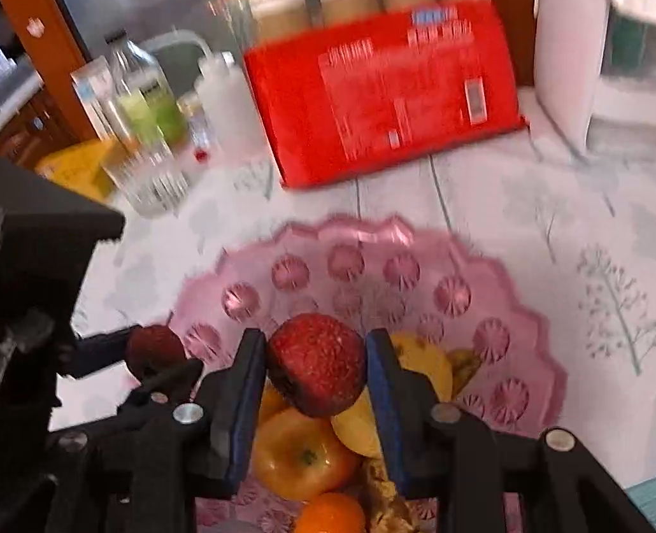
Query: How far away does the brighter red berry at (317, 363) sit from the point where this was shot (cm)?
Result: ~11.0 cm
Query: How far away from the viewer does point (58, 445) sit (cm)?
Result: ~6.3 cm
Query: Please report the distance between the lens and the banana at (425, 359). Give it in cm.
Result: ~19.3 cm
Query: Please report the distance between the lens and the apple at (303, 456). Give it in cm.
Result: ~20.9 cm
Query: What is the distance between the camera and point (372, 472) (cm)?
Result: ~21.3 cm
Query: hey which is further back, point (528, 33) or point (296, 63)
Result: point (528, 33)
